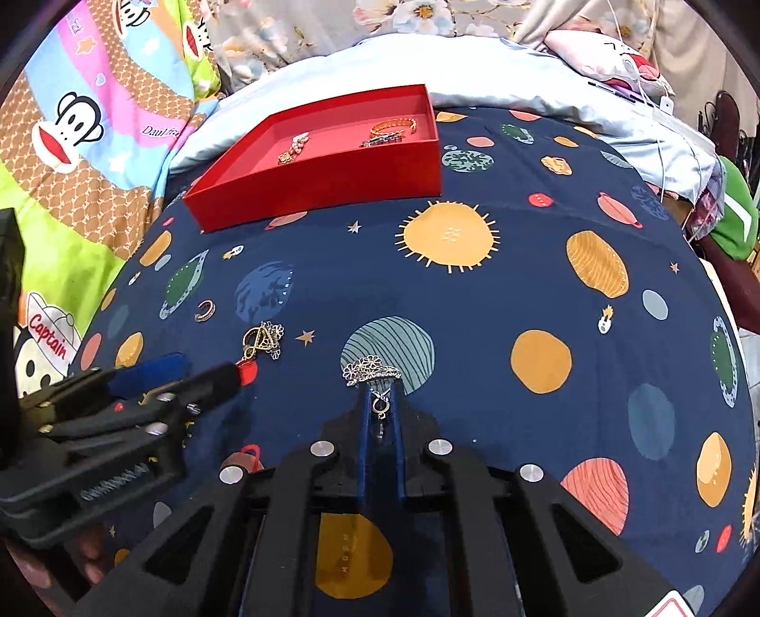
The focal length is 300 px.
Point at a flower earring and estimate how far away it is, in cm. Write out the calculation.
Location: (371, 370)
Opposite edges: (343, 373), (388, 365)
Span in pixels = √((388 − 343)² + (373 − 365)²) = 46 px
Actual span ≈ 2.4 cm
Depth = focal length × actual span ÷ span in pixels = 300 × 2.4 ÷ 46 = 15.7 cm
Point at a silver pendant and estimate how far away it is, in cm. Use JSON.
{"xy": [264, 340], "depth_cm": 17.0}
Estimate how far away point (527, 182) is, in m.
0.213
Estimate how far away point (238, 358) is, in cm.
16.7
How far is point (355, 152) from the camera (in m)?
0.186
